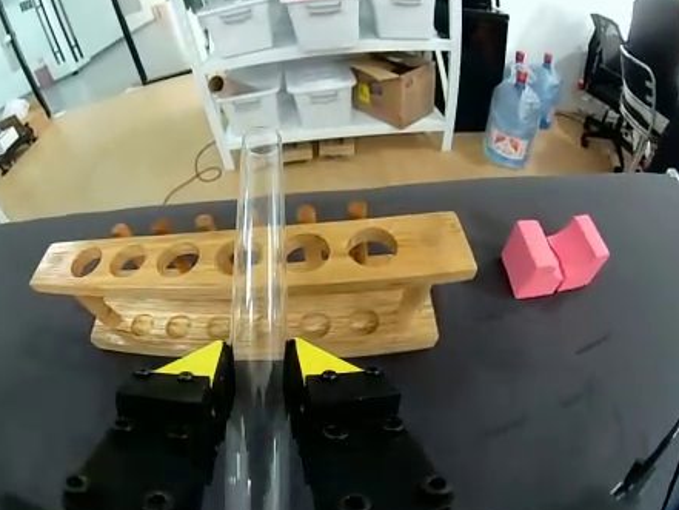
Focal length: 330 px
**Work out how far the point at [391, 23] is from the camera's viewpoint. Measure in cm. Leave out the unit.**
104.5

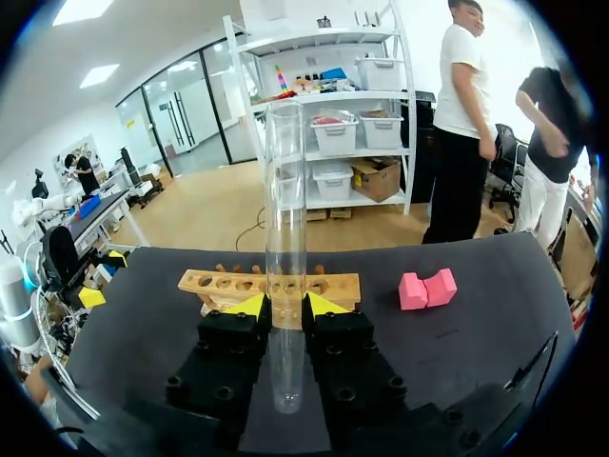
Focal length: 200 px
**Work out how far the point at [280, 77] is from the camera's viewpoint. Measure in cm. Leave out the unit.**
130.4

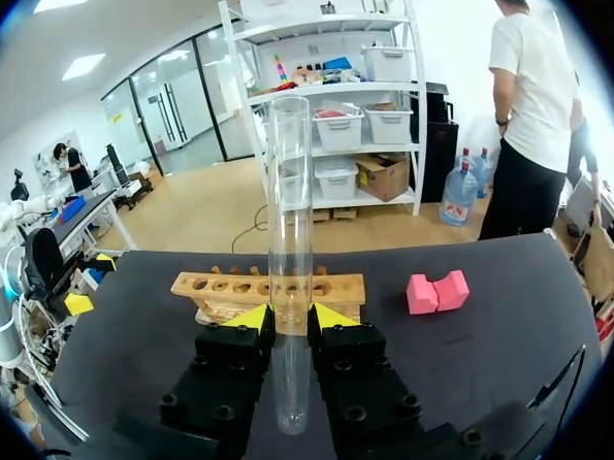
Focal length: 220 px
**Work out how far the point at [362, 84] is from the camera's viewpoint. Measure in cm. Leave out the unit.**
104.6

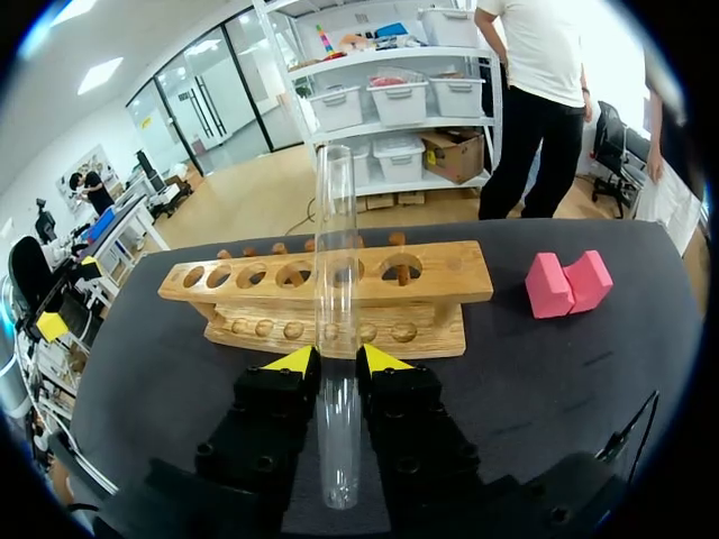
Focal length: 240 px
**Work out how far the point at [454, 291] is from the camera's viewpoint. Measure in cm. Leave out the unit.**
10.0

